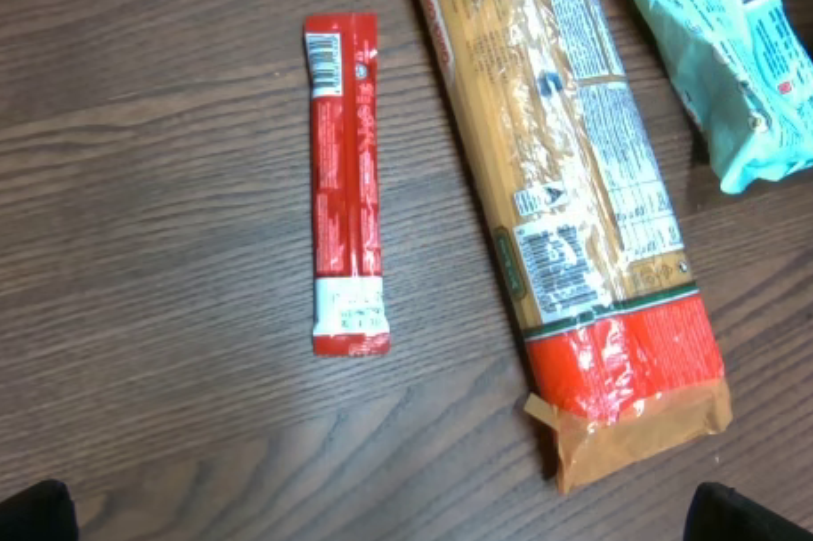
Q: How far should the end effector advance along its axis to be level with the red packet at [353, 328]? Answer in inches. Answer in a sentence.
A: The approach depth from the fingertips to the red packet is about 5.9 inches.
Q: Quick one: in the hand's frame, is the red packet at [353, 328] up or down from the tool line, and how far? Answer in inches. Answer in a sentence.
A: The up/down offset of the red packet at [353, 328] from the tool axis, in the tool frame, is 1.8 inches down.
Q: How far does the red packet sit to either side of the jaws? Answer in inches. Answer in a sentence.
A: The off-center distance of the red packet from the gripper centerline is 0.3 inches to the left.
